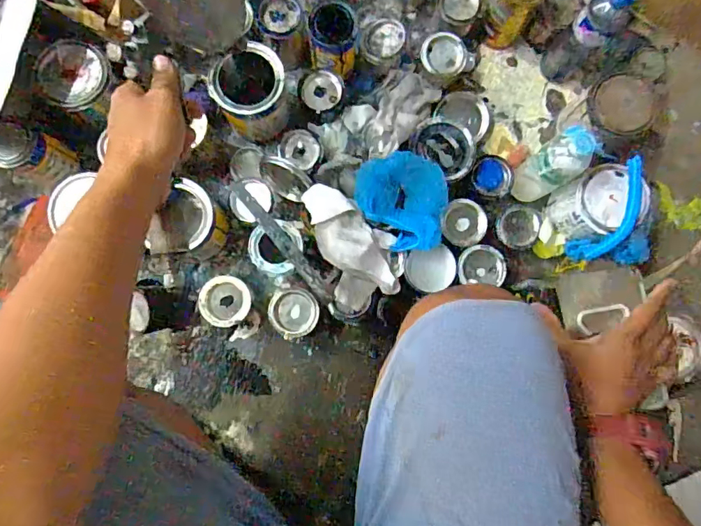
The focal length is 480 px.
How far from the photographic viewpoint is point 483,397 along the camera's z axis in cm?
33.9

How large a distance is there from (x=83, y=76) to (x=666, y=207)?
933mm

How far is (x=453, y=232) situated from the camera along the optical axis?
75.3 cm

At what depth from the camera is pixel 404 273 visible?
2.403 feet

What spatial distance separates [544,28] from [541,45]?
0.088ft

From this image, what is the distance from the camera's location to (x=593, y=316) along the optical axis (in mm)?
555

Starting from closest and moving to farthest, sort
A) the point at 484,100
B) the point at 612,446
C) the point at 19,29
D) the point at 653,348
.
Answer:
1. the point at 612,446
2. the point at 653,348
3. the point at 19,29
4. the point at 484,100

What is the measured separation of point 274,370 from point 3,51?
0.568 meters

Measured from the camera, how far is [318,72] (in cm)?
74.6

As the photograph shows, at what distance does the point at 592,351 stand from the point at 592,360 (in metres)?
0.011

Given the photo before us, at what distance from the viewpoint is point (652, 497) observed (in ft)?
1.384

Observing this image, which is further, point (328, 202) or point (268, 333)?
point (268, 333)

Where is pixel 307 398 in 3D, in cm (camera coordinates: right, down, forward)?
(-6.8, 21.5, 77.5)

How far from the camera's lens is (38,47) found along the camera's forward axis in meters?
0.624

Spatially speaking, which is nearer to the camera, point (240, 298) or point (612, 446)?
point (612, 446)

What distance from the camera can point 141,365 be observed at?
0.767m

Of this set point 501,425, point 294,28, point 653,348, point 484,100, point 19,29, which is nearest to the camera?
point 501,425

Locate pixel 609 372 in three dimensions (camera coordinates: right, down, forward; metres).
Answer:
(0.268, 0.113, 0.496)

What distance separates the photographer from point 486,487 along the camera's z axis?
33.9 cm

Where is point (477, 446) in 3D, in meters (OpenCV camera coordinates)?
(0.090, 0.129, 0.341)

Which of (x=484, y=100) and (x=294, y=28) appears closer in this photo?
(x=294, y=28)

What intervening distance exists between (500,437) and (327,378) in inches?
18.50
